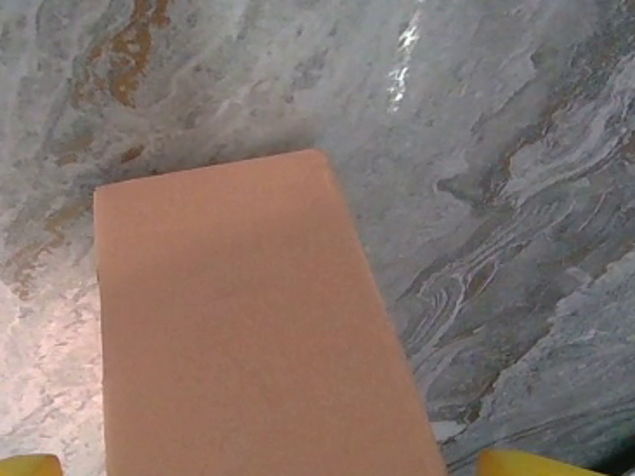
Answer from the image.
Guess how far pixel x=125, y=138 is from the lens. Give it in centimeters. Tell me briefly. Pixel x=125, y=138 sits 11.1 cm from the camera.
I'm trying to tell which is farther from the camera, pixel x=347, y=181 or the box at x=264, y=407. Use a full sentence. In terms of distance to the camera, between pixel x=347, y=181 and the box at x=264, y=407 the larger belongs to pixel x=347, y=181.
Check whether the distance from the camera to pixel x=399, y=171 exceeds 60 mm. Yes
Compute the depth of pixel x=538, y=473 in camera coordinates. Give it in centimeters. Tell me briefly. Looking through the camera, pixel x=538, y=473 is about 8.3 cm away.
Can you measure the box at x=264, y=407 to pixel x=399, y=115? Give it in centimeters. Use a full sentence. The distance of the box at x=264, y=407 from pixel x=399, y=115 is about 6.2 cm.
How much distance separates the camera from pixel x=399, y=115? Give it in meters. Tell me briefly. The distance between the lens and pixel x=399, y=115 is 0.123 m.
